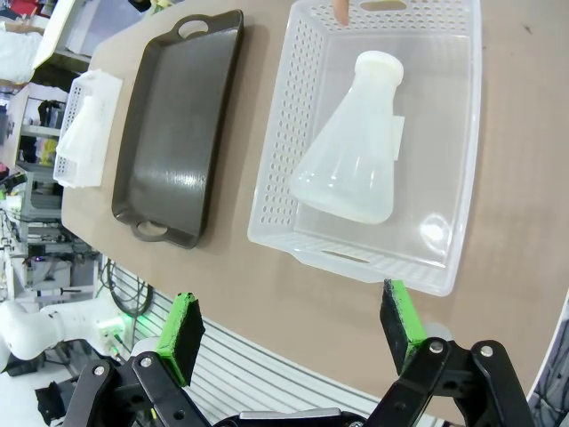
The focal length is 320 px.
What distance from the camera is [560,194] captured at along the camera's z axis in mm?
237

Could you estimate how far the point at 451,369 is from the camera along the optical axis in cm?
10.5

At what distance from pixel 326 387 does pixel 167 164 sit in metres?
0.49

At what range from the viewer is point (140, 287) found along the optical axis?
2.699 ft

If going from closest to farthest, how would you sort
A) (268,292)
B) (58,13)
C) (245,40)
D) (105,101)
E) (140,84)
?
(268,292) < (245,40) < (140,84) < (105,101) < (58,13)

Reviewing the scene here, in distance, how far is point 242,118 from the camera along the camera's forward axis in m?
0.46

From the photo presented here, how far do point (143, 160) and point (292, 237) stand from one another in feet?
1.28

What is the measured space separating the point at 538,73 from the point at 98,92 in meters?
0.81

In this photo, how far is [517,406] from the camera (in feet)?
0.25

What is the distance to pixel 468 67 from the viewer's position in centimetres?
28.6

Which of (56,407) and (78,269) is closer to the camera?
(56,407)

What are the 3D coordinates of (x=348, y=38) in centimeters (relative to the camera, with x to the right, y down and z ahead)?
(8.0, -23.6, 36.5)

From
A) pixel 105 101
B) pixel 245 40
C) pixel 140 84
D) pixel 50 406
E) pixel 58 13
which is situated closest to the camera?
pixel 245 40

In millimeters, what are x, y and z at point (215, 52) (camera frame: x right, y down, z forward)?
(-120, -290, 491)

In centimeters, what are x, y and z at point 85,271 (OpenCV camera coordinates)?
(-185.1, 46.2, 257.1)

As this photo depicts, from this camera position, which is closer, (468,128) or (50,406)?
(468,128)

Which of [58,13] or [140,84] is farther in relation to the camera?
[58,13]

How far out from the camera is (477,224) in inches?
11.32

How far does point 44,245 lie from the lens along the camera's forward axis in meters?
2.03

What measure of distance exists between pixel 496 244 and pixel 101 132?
2.582ft

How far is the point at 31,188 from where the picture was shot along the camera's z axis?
5.967ft

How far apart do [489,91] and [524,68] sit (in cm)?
5.5

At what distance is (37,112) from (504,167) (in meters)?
4.95
